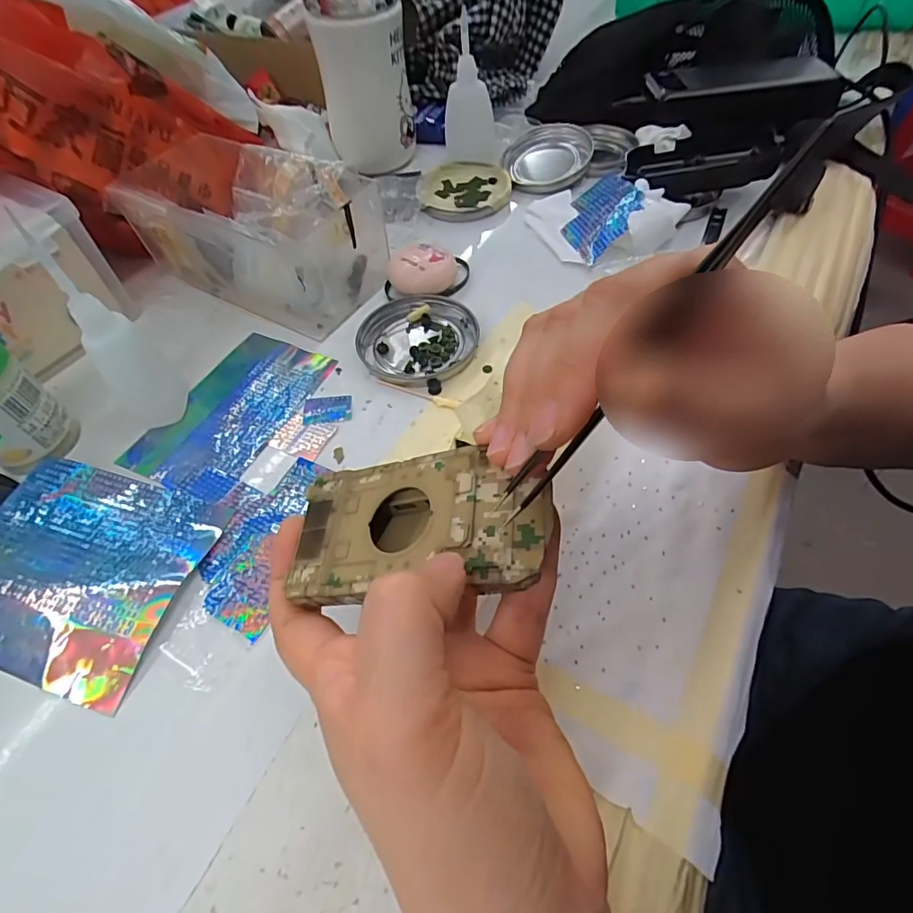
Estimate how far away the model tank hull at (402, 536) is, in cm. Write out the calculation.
Edges: (299, 538), (554, 517)
True size: about 8.9 cm
Size in pixels = sqrt((554 - 299)^2 + (538 - 517)^2) = 256 px
Focal length: about 510 px
Depth = focal length * true size / size in pixels = 510 * 8.9 / 256 = 17.7 cm
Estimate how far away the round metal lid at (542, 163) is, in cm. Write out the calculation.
Edges: (502, 158), (592, 158)
True size: about 8.0 cm
Size in pixels = 592 - 502 = 90 px
Depth = focal length * true size / size in pixels = 510 * 8.0 / 90 = 45.3 cm
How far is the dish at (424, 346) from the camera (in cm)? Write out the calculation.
Edges: (354, 341), (479, 341)
True size: about 8.3 cm
Size in pixels = 479 - 354 = 125 px
Depth = focal length * true size / size in pixels = 510 * 8.3 / 125 = 33.9 cm
